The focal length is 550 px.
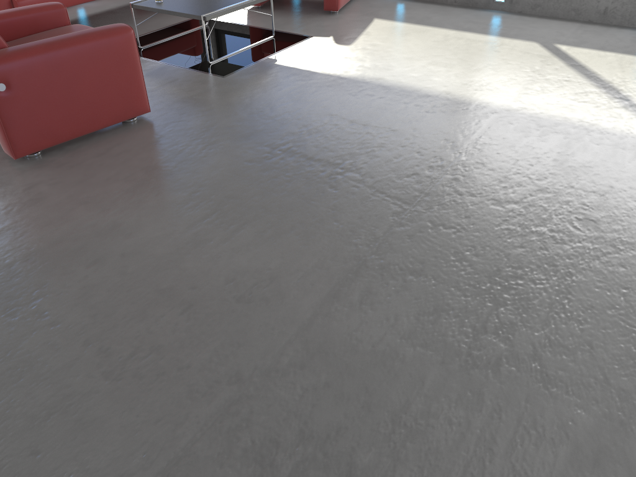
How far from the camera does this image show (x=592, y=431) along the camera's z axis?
1.91 metres

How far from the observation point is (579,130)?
385 cm

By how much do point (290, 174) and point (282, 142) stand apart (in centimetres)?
45

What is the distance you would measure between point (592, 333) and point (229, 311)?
1.54 meters

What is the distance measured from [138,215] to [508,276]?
198cm

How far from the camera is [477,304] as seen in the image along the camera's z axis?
2439 mm

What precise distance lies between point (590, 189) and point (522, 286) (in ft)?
3.49

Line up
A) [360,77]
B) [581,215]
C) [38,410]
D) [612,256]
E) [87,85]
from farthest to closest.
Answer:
[360,77] > [87,85] > [581,215] > [612,256] > [38,410]

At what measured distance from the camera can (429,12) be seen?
649 centimetres

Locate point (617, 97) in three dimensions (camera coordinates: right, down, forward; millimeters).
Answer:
(2351, -1109, 4321)

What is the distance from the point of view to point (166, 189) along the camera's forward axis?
130 inches

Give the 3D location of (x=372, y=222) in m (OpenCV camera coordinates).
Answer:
(0.29, -0.09, 2.97)

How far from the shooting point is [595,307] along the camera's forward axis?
242cm

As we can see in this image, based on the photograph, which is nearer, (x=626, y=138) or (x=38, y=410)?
(x=38, y=410)

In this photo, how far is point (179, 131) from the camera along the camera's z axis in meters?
3.94

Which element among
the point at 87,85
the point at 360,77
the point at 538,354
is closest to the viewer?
the point at 538,354

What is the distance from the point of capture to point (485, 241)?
2.81 m

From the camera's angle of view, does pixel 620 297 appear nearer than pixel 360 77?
Yes

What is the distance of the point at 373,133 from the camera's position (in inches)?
152

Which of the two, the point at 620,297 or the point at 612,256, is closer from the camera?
the point at 620,297

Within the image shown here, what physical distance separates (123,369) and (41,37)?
3084mm

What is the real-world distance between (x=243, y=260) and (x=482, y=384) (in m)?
1.26

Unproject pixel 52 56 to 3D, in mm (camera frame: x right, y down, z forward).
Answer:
(-1659, -1135, 3442)
